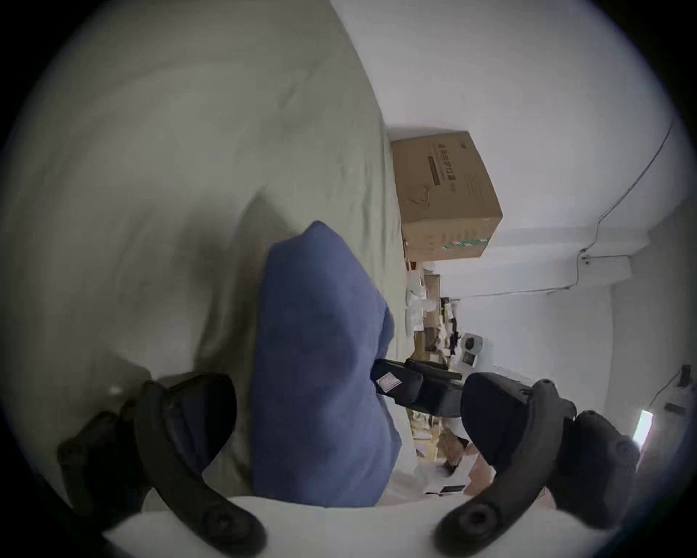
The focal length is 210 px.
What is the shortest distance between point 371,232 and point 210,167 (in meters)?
0.272

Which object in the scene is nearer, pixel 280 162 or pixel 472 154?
pixel 280 162

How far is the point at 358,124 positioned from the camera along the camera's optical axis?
0.319 metres

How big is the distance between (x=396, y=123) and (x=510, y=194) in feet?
3.663

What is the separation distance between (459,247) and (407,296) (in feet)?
1.635

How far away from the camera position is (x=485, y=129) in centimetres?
81.1

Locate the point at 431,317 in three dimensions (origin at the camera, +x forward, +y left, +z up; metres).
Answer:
(1.811, -0.770, -0.347)

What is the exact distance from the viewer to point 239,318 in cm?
8.7

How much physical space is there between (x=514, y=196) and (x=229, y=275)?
1.964m

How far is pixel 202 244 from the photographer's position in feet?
0.228

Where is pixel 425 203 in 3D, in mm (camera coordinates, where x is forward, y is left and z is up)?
(872, -353, 353)

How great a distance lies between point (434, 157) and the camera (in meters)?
0.915

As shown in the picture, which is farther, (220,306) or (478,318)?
(478,318)

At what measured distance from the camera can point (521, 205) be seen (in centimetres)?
132.7

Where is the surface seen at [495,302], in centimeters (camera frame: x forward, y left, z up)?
(287.6, -243.8, -37.8)

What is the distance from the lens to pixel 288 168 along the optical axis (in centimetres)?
12.5

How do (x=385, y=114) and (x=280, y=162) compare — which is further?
(x=385, y=114)

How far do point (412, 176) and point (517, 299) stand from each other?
10.588 feet

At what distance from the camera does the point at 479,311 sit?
2.951 meters

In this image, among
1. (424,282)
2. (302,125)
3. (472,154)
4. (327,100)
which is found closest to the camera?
(302,125)

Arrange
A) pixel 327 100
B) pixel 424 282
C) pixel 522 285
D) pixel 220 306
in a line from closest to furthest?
1. pixel 220 306
2. pixel 327 100
3. pixel 424 282
4. pixel 522 285

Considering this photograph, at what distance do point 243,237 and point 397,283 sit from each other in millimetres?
546

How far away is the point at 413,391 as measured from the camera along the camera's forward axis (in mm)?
178
